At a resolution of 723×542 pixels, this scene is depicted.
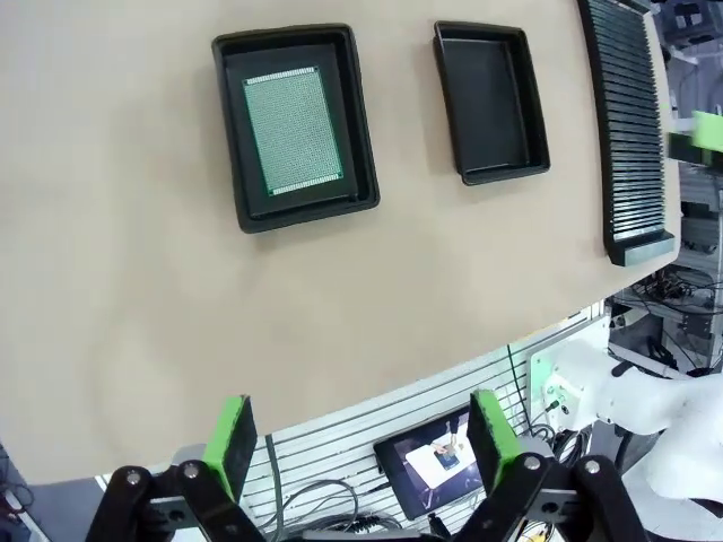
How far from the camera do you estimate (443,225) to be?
462 mm

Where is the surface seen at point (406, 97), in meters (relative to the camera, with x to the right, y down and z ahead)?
(0.048, -0.195, 0.416)

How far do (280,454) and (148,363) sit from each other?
1.040 feet

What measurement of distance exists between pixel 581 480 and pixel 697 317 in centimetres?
182.5

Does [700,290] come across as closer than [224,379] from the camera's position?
No

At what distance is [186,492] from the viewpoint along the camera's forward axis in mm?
84

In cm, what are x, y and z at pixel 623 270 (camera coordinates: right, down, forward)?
(45.2, -1.0, 60.5)

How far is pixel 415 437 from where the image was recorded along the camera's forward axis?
66.3cm

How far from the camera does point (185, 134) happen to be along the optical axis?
348 mm

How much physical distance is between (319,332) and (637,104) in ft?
2.028

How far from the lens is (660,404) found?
54.4 centimetres

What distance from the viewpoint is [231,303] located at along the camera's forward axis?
1.300ft

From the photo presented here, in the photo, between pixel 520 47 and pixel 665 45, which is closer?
pixel 520 47

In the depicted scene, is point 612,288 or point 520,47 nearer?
point 520,47

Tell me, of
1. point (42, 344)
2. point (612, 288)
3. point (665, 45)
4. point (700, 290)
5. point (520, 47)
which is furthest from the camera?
point (665, 45)

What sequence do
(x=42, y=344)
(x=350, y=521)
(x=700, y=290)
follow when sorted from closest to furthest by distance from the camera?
(x=42, y=344) < (x=350, y=521) < (x=700, y=290)

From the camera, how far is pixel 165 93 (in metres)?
0.331

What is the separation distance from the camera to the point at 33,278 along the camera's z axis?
1.037 ft

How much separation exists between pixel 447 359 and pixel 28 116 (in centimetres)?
55.9

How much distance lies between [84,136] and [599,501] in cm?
44.4

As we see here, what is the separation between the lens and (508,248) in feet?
1.648

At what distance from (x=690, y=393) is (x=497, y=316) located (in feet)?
1.331

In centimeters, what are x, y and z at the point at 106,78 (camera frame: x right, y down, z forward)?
(-24.7, -19.1, 30.6)
